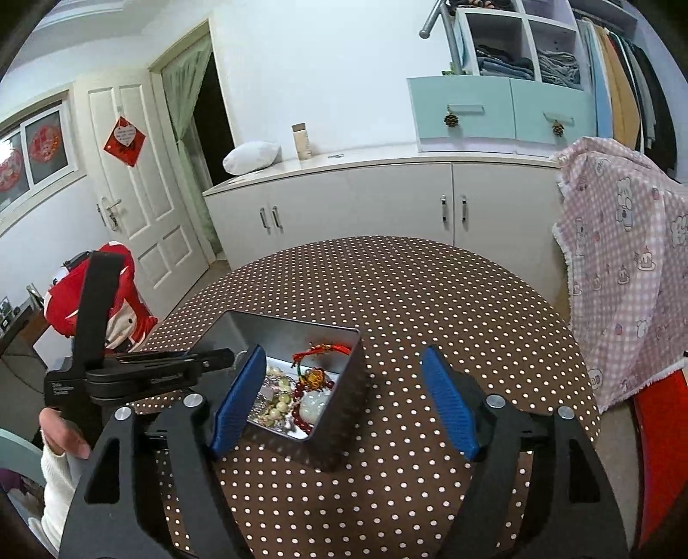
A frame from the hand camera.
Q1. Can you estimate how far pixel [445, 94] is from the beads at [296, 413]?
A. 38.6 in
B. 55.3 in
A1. A

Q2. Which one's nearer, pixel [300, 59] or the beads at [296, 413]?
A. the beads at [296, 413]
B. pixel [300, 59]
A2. A

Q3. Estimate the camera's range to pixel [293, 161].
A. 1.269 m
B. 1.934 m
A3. A

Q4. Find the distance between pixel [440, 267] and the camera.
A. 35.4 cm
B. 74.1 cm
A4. A

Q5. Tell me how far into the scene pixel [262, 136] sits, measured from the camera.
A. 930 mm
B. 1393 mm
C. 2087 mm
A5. B

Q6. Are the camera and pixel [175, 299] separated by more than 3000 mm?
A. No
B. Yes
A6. A

